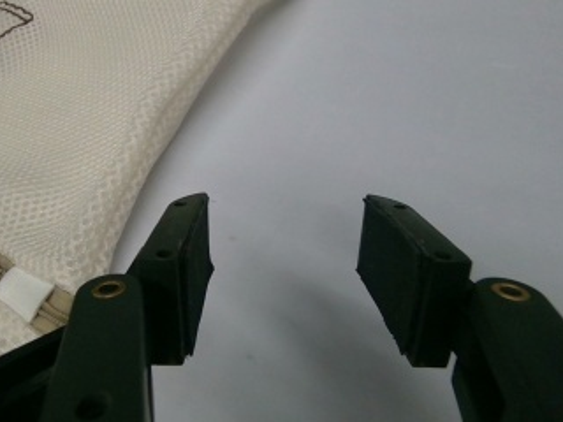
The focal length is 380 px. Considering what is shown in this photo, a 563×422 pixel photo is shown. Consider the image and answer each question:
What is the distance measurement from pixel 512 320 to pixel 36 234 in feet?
0.557

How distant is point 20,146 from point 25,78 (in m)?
0.059

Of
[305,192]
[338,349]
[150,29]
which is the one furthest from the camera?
[150,29]

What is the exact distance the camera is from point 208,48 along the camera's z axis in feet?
0.631

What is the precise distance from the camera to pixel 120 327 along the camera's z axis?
2.29 inches

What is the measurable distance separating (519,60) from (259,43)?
0.124 metres

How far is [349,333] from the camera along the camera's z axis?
12.3 cm

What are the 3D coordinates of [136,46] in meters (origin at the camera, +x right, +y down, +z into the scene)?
(-0.083, -0.094, 0.211)

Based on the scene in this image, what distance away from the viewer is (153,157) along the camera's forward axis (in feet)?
0.567

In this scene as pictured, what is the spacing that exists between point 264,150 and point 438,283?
108mm

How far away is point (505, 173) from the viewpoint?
146 mm

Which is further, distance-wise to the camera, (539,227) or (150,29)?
(150,29)

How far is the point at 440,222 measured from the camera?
0.139 meters

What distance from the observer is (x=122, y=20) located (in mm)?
222

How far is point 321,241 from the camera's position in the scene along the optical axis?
0.142 meters

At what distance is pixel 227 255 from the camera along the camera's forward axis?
0.143 meters

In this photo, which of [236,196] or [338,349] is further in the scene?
[236,196]

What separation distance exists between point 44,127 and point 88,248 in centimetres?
9.5

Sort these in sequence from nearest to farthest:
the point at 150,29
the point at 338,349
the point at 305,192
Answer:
1. the point at 338,349
2. the point at 305,192
3. the point at 150,29

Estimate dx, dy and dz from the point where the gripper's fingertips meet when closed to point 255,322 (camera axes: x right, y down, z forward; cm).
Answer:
(-0.9, 3.1, 1.6)

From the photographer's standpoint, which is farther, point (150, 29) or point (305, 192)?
point (150, 29)

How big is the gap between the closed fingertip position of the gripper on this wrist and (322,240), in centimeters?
3.3

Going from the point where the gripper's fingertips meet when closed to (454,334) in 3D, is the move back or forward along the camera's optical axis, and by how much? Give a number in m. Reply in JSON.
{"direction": "back", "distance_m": 0.036}

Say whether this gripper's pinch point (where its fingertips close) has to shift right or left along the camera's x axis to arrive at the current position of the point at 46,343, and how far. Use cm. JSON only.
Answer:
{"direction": "left", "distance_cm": 4.0}

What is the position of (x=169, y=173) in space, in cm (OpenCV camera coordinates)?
(-5.0, -1.7, 16.8)

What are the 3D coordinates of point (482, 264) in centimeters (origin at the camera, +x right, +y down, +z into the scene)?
(6.5, 1.7, 12.9)

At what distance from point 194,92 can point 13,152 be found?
10.3cm
